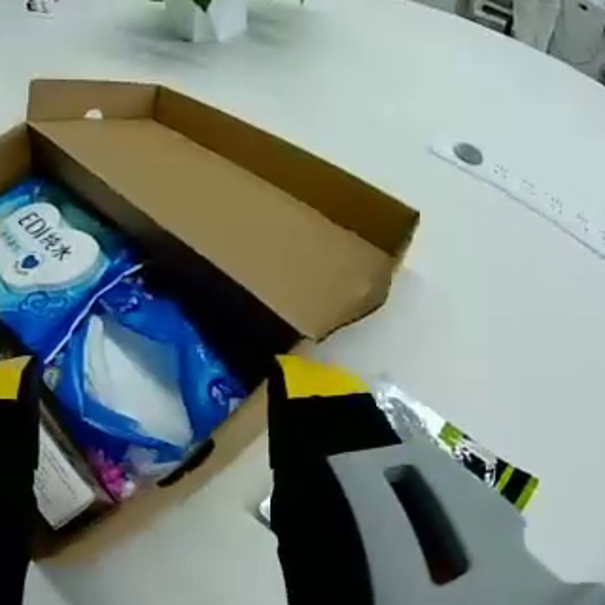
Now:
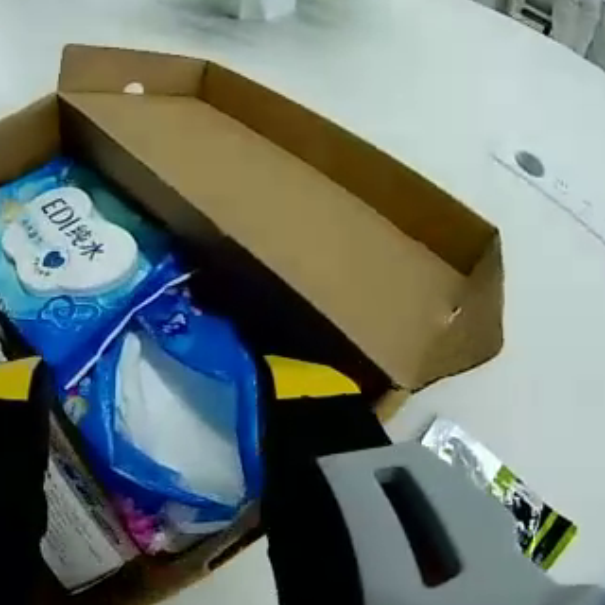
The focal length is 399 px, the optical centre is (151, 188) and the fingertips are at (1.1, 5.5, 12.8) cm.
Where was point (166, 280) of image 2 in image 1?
[122, 271]
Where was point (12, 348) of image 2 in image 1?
out of view
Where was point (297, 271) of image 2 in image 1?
[229, 258]
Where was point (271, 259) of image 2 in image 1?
[205, 250]
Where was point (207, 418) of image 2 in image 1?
[158, 377]
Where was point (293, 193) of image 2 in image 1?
[230, 196]
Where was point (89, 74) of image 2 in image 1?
[54, 104]
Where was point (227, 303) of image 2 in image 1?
[173, 287]
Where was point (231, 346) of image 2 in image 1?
[177, 321]
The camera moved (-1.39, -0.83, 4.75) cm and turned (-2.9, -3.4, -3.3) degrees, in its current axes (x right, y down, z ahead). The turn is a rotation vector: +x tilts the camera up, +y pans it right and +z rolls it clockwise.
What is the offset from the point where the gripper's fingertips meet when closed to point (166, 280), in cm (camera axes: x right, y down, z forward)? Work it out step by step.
Match in image 1: (122, 271)
Lens distortion: small
Without the rotation = (122, 271) rotated by (2.9, 3.4, 3.3) degrees = (142, 249)
Disparity in y = 249 - 280 = -31 px
Pixels from centre = 249 - 188 = 61 px
Depth = (focal length * move down - pixels from centre * move ahead) / disparity = (399 * (-0.83) - 61 * 4.75) / (-31) = (-331.17 - 289.75) / (-31) = -620.92 / (-31) = 20.0 cm
Right of the camera = (x - centre x) * depth / focal length = (166 - 151) * 20.0 / 399 = 0.8 cm
Down from the camera = (y - centre y) * depth / focal length = (280 - 188) * 20.0 / 399 = 4.6 cm
From the fingertips = (right, down, depth) - fingertips = (0.8, 4.6, 20.0) - (1.1, 5.5, 12.8) = (-0.3, -0.9, 7.2) cm
Between the fingers? no
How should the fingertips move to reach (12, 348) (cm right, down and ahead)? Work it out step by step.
Match in image 1: out of view, so can't triangulate
Depth: about 22.5 cm
Right of the camera: about -8.7 cm
Down from the camera: about 10.1 cm
From the fingertips = (right, down, depth) - fingertips = (-8.7, 10.1, 22.5) - (1.1, 5.5, 12.8) = (-9.8, 4.6, 9.7) cm
Between the fingers? no
